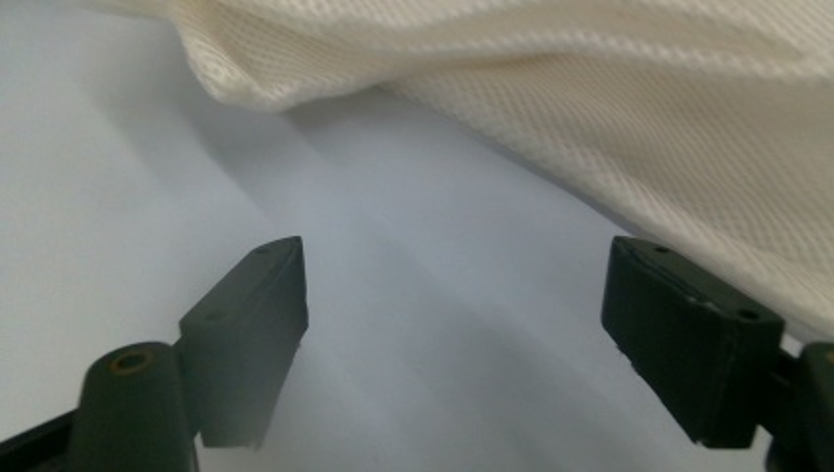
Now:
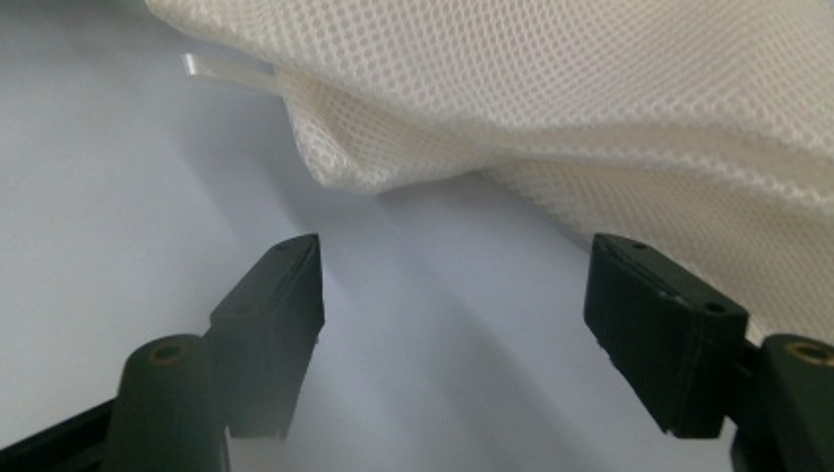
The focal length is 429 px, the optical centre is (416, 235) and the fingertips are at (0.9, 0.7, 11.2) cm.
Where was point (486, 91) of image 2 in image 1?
out of view
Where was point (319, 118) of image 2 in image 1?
[210, 37]
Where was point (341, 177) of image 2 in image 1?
[235, 90]
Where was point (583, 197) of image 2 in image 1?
[492, 100]
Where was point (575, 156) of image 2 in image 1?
[464, 50]
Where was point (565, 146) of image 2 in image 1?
[454, 41]
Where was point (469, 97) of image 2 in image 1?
[353, 1]
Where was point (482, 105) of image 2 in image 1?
[368, 6]
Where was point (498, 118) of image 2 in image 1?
[385, 19]
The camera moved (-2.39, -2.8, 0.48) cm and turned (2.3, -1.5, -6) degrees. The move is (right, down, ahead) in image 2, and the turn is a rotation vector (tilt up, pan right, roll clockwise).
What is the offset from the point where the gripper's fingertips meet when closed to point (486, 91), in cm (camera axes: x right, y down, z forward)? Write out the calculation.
Match in image 1: out of view, so can't triangulate
Estimated depth ≈ 13.3 cm
Right of the camera = (x − centre x) × depth / focal length = (486 − 416) × 13.3 / 429 = 2.2 cm
Down from the camera = (y − centre y) × depth / focal length = (91 − 235) × 13.3 / 429 = -4.5 cm
Offset = (right, down, depth) − fingertips = (2.2, -4.5, 13.3) − (0.9, 0.7, 11.2) = (1.3, -5.2, 2.1) cm
Is that point where the fingertips would close? no
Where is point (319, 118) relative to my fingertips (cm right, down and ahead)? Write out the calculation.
Match in image 1: (210, 37)
Lens distortion: small
Without the rotation = (210, 37) rotated by (-2.3, 1.5, 6) degrees = (247, 40)
Disparity in y = 40 − 118 = -78 px
Pixels from centre = 40 − 235 = -195 px
Depth = (focal length × move down − pixels from centre × move ahead) / disparity = (429 × (-2.8) − (-195) × 0.48) / (-78) = (-1201.2 − (-93.6)) / (-78) = -1107.6 / (-78) = 14.2 cm
Right of the camera = (x − centre x) × depth / focal length = (319 − 416) × 14.2 / 429 = -3.2 cm
Down from the camera = (y − centre y) × depth / focal length = (118 − 235) × 14.2 / 429 = -3.9 cm
Offset = (right, down, depth) − fingertips = (-3.2, -3.9, 14.2) − (0.9, 0.7, 11.2) = (-4.1, -4.6, 3.0) cm
Is that point where the fingertips would close? no
